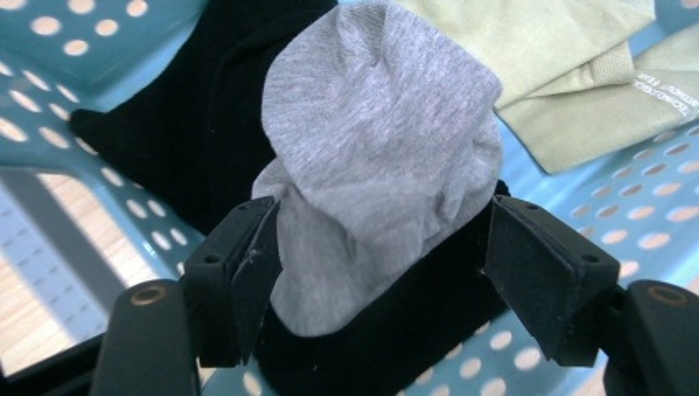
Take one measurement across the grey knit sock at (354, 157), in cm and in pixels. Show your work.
Real span: about 10.6 cm
Endpoints: (275, 63), (430, 248)
Span in the image = sqrt((430 - 275)^2 + (248 - 63)^2) = 241 px
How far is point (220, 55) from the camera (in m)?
0.159
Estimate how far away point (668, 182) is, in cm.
14.4
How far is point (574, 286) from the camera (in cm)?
6.6
